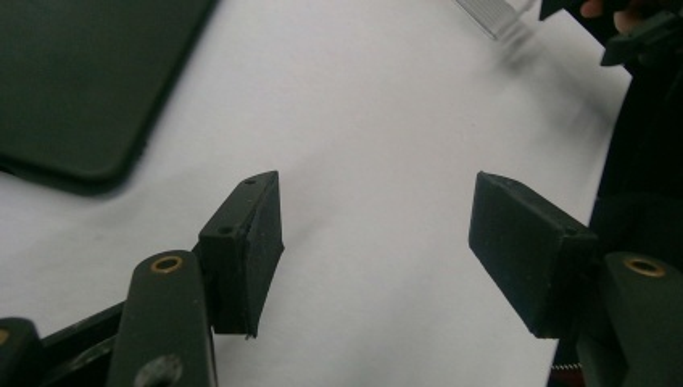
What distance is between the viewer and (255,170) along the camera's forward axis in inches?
6.27

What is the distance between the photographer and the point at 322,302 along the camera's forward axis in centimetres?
14.6

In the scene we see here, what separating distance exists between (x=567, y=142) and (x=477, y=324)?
21.4cm

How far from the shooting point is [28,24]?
0.13 metres

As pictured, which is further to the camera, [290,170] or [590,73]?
[590,73]

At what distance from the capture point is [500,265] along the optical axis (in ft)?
0.30

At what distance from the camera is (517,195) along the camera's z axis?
0.286 ft

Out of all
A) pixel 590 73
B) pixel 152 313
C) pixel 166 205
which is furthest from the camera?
pixel 590 73

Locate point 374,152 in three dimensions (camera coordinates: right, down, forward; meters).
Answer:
(0.018, -0.023, 0.197)

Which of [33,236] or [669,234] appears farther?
[669,234]

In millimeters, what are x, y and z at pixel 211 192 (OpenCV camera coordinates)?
(-54, 0, 146)

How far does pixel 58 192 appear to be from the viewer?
0.399 ft

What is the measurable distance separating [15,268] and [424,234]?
0.17 metres

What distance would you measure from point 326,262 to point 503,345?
0.10 metres

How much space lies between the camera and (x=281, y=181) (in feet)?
0.53

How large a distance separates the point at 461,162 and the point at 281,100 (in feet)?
0.40

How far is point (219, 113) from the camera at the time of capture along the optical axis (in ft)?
0.54

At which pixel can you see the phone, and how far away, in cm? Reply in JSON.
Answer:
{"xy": [76, 79], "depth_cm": 13.2}
